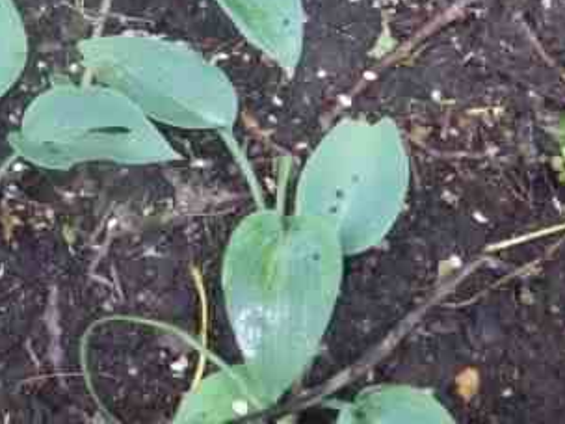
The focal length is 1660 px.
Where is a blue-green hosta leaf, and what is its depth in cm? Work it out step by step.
Location: (281, 294)
Endpoints: (272, 402), (287, 218)
Apparent size = sqrt((287 - 272)^2 + (402 - 218)^2) = 185 px
Actual size ≈ 11.9 cm
Depth = focal length * actual size / apparent size = 1660 * 11.9 / 185 = 106.8 cm
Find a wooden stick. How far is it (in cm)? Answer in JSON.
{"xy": [402, 53], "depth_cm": 123.5}
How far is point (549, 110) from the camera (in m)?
1.213
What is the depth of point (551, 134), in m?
1.197
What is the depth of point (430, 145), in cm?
119.4
